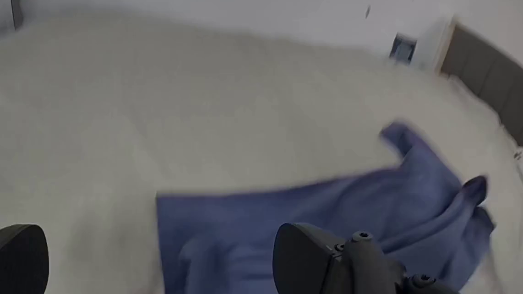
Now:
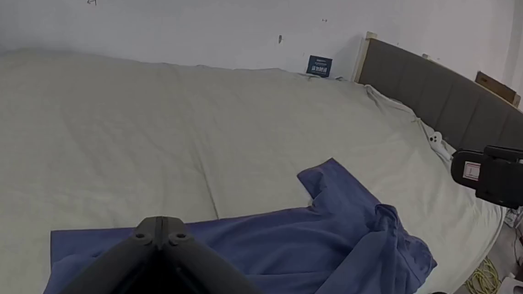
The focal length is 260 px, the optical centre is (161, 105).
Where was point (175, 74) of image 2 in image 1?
[260, 45]
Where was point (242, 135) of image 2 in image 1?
[366, 141]
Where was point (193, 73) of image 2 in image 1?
[280, 44]
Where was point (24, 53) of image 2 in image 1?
[69, 13]
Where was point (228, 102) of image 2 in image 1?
[334, 88]
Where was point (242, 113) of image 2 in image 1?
[355, 107]
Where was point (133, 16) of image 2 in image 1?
out of view
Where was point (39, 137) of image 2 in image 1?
[93, 139]
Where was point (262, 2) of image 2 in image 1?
out of view
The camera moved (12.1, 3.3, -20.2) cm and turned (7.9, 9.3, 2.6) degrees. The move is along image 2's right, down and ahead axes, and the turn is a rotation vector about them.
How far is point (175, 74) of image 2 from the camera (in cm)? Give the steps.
In image 1: (260, 45)
Lens distortion: too large to triangulate
Estimated depth ≈ 104.5 cm
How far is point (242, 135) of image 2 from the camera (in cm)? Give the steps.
In image 1: (366, 141)
Lens distortion: too large to triangulate
Estimated depth ≈ 63.9 cm
